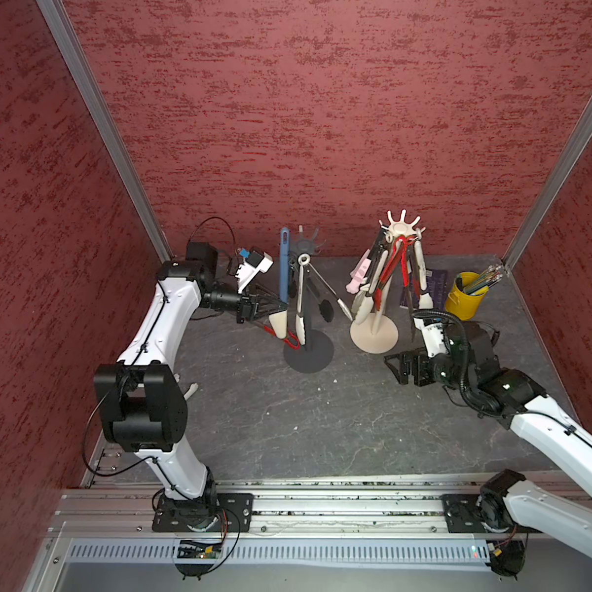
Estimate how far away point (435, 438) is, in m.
0.86
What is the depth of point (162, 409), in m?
0.47
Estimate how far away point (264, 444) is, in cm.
84.9
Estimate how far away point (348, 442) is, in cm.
85.1
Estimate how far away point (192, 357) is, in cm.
99.7
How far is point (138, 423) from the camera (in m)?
0.48
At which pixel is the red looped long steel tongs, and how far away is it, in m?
(407, 242), 0.718 m
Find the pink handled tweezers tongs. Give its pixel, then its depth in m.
(358, 276), 0.800 m
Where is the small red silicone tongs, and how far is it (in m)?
(403, 240), 0.704 m
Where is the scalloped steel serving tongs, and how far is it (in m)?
(363, 300), 0.822 m
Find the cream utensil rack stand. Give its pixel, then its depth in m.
(374, 334), 1.038 m
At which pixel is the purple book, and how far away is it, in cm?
(437, 282), 116.0 cm
